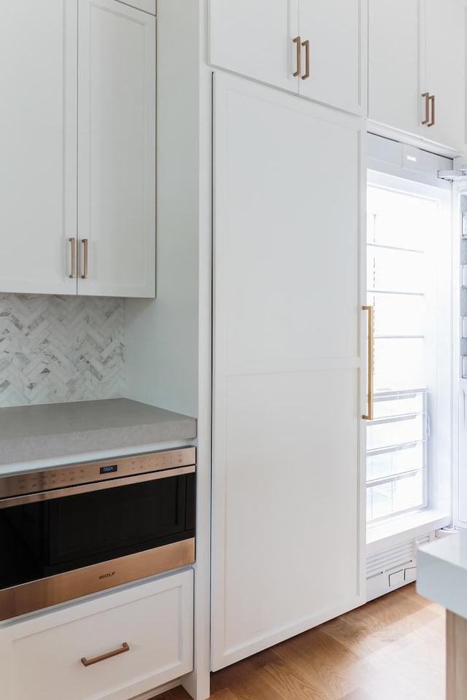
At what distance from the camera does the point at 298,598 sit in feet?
6.71

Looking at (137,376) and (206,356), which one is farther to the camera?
(137,376)

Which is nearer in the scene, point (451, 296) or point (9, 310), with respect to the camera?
point (9, 310)

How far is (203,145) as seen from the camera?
1743mm

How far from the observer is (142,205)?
2.00 meters

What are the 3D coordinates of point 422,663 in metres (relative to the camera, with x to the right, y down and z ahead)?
(0.70, 1.16, 2.00)

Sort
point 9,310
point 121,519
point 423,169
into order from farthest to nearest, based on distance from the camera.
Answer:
point 423,169, point 9,310, point 121,519

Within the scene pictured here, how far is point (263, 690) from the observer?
6.01ft

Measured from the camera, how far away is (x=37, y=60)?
69.1 inches

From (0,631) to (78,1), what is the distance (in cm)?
197

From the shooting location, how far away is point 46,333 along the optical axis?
2.09 m

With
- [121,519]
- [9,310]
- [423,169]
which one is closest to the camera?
[121,519]

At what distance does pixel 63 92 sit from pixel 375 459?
209cm

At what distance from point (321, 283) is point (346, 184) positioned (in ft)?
1.40

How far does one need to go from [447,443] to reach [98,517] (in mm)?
1965

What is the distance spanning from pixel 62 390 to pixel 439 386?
75.6 inches

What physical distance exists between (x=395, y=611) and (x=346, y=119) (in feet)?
6.87

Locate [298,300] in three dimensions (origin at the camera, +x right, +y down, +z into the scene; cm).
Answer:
(24, -19, 201)

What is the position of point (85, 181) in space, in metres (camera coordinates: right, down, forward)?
(-0.51, -0.58, 1.86)

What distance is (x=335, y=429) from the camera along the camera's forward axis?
7.06 feet

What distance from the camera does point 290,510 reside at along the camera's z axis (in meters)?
2.00

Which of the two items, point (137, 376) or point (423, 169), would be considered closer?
point (137, 376)

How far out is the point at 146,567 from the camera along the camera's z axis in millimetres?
1697
